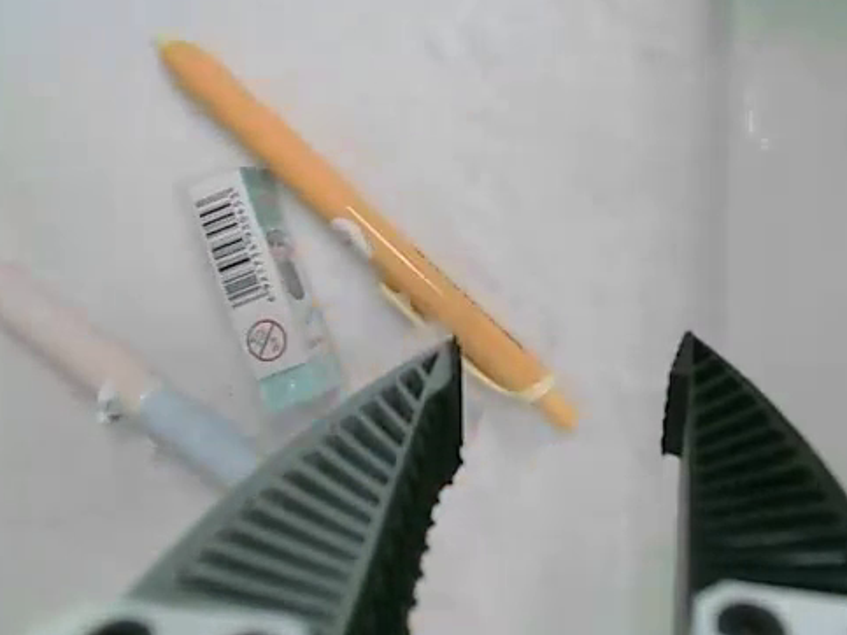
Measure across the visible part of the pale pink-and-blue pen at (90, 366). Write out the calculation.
Real size ≈ 1.8 cm
Opposite edges: (75, 388), (112, 337)
Apparent size = √((112 − 75)² + (388 − 337)²) = 63 px
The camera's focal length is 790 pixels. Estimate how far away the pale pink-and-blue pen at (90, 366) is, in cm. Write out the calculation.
Distance from the camera = focal length × real size ÷ apparent size = 790 × 1.8 ÷ 63 = 22.6 cm
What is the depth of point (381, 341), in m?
0.204
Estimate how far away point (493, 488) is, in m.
0.199
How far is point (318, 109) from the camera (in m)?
0.203
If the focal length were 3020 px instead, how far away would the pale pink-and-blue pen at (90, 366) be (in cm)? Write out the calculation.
Distance from the camera = focal length × real size ÷ apparent size = 3020 × 1.8 ÷ 63 = 86.3 cm
